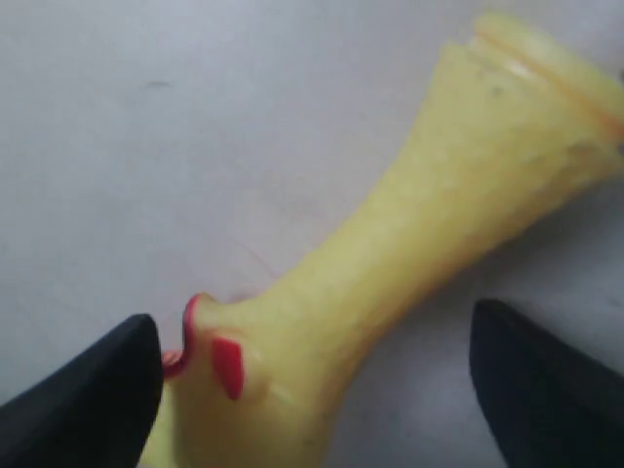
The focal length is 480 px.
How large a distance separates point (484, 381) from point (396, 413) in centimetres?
3.2

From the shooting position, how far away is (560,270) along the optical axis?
113 mm

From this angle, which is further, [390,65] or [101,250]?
[101,250]

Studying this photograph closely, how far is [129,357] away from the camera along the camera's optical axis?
0.10m

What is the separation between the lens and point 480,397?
0.381ft

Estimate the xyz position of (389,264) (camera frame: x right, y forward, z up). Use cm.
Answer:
(1.5, 9.4, -1.0)

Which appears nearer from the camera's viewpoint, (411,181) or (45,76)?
(411,181)

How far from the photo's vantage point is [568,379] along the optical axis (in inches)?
3.19

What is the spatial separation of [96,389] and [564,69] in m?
0.10

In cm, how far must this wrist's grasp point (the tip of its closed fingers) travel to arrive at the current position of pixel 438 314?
3.2

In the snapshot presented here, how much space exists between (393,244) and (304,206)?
0.137 ft

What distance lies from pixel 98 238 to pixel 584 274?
135 millimetres

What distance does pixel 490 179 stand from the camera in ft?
0.29

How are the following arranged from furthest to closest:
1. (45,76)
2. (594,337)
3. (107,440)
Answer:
1. (45,76)
2. (594,337)
3. (107,440)

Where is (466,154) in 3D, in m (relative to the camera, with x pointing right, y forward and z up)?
(0.029, 0.088, 0.011)

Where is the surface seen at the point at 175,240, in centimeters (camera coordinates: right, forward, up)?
(-4.0, 14.4, -0.8)

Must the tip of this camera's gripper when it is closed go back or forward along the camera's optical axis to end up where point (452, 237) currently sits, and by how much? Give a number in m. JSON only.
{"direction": "back", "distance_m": 0.029}

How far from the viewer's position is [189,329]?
113mm

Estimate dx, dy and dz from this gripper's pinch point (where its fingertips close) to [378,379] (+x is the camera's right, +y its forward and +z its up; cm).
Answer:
(1.7, 1.4, -1.2)

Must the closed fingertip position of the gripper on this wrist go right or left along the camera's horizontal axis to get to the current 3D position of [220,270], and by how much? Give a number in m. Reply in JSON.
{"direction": "left", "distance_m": 0.028}

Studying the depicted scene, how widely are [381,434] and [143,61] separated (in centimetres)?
12.5

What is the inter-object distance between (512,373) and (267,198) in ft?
0.24

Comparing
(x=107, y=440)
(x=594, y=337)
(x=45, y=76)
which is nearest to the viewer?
(x=107, y=440)

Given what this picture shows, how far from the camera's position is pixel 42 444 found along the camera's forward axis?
71mm

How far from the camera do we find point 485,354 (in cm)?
11.1

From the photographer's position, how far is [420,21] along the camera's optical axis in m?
0.11

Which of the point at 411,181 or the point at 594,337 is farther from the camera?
the point at 594,337
